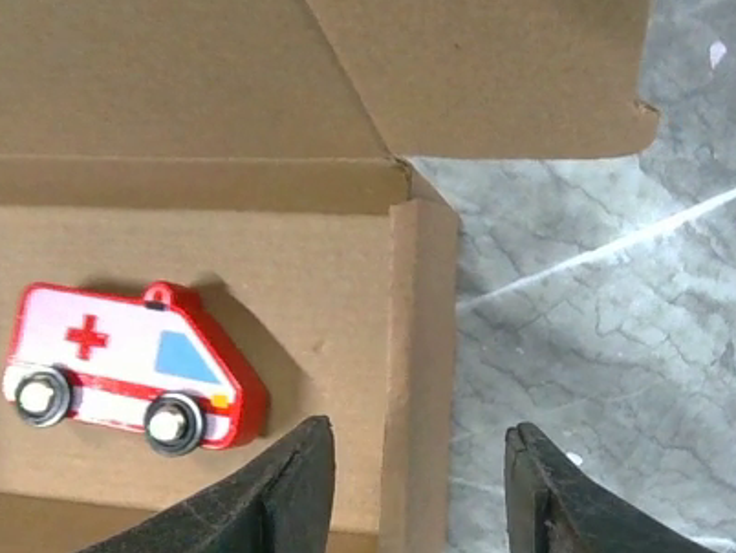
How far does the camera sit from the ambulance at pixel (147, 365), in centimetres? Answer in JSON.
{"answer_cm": 18.9}
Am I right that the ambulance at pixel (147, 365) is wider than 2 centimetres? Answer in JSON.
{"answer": true}
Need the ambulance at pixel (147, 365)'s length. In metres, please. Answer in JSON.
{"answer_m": 0.070}
